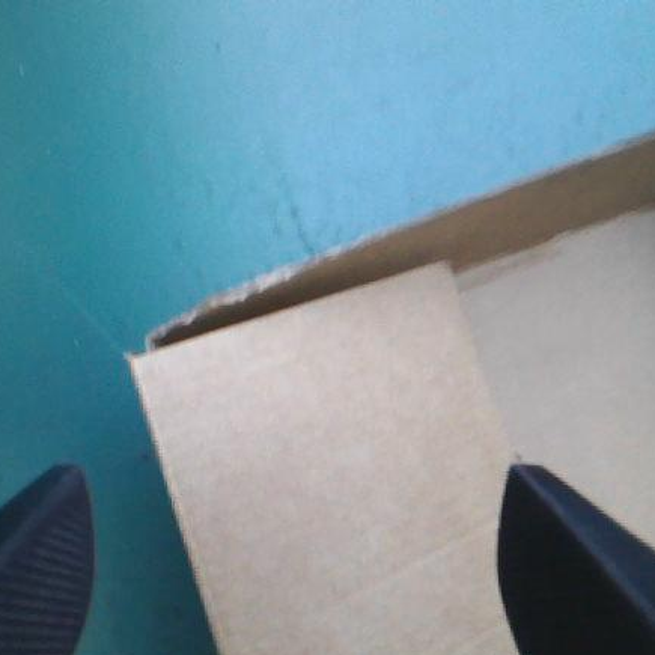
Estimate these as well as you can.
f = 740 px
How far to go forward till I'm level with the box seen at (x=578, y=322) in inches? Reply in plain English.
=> The box is 6.6in ahead.
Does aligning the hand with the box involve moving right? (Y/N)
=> Y
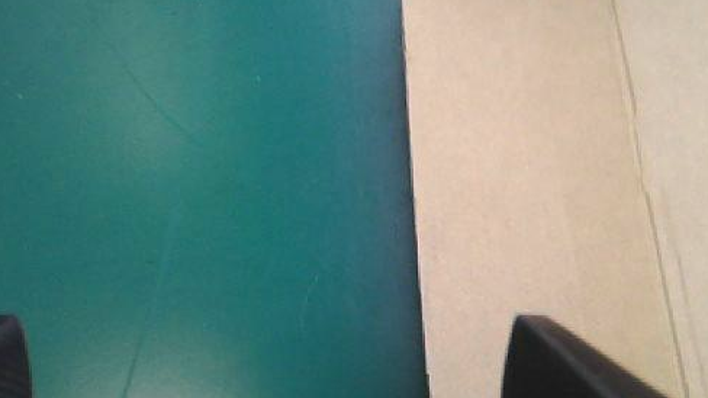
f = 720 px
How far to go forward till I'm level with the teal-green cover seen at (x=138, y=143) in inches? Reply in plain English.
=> The teal-green cover is 9.6in ahead.
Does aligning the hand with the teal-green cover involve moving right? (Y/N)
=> N
